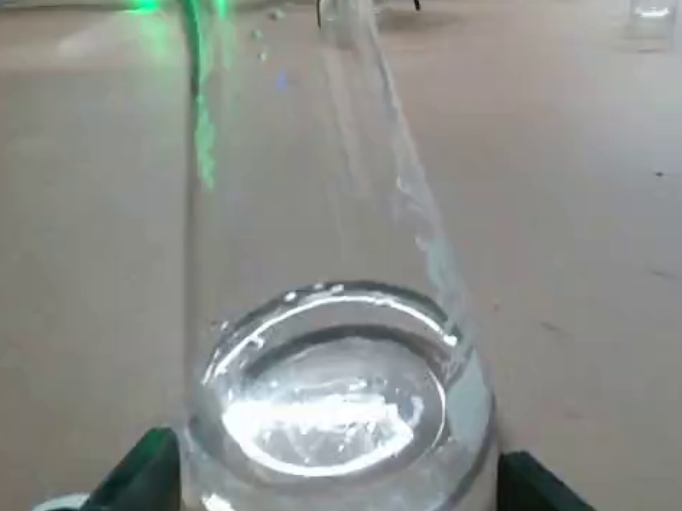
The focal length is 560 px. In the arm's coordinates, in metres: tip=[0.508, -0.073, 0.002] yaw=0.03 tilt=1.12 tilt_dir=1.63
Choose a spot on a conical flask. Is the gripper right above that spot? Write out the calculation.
Conical flask: pixel (328, 381)
Going straight down, the gripper lands at: (349, 436)
Error right in the image ~ -0.006 m
Error up in the image ~ 0.012 m
Image right, in the arm's axes = (cos(yaw), sin(yaw)) = (cos(0.03), sin(0.03)) = (1.000, 0.030)
Image up, in the arm's axes = (-sin(yaw), cos(yaw)) = (-0.030, 1.000)
Move = error right * image right + error up * image up = -0.006 * (1.000, 0.030) + 0.012 * (-0.030, 1.000) = (-0.006, 0.012) m
Goal = tip + move = (0.508, -0.073) + (-0.006, 0.012) = (0.502, -0.061) m
Distance to move = sqrt((-0.006)**2 + 0.012**2) = 0.013 m
Lined up (within 0.02 m)? 0.013 < 0.02, so yes
